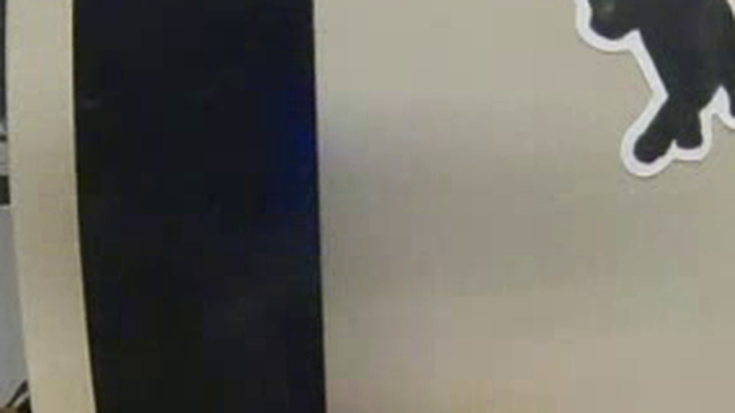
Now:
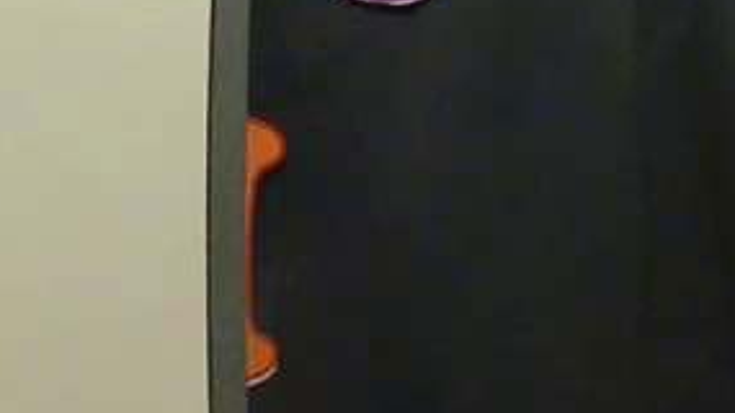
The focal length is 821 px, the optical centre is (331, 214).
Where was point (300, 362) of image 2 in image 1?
out of view
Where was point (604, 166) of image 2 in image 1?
out of view
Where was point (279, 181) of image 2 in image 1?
hidden
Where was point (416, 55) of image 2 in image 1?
out of view
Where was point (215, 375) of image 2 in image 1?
out of view
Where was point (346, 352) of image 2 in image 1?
out of view
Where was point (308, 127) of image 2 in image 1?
out of view
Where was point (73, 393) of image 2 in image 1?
out of view
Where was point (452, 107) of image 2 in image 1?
out of view
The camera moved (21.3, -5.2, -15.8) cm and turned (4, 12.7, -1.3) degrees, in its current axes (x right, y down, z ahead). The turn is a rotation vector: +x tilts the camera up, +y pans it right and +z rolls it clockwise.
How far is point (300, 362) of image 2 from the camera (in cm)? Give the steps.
Match in image 1: out of view, so can't triangulate
Depth ~ 76.7 cm
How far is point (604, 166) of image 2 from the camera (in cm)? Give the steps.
Match in image 1: out of view, so can't triangulate
Depth ~ 89.9 cm
